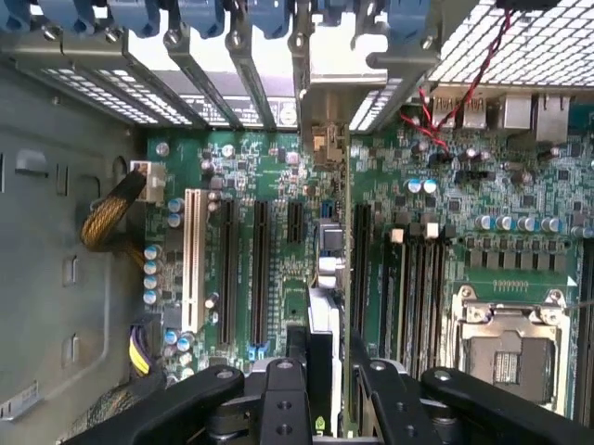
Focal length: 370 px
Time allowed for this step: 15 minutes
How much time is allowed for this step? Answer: The time allowed for this step is 15 minutes.
Let me know the depth of the board at (251, 167). (Unit: centimeters) Answer: The range from the camera to the board at (251, 167) is 22.6 cm.
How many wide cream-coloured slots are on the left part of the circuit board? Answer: There is one wide cream-coloured slot.
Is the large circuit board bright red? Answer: No, the large circuit board is green.
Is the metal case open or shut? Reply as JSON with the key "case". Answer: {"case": "open"}
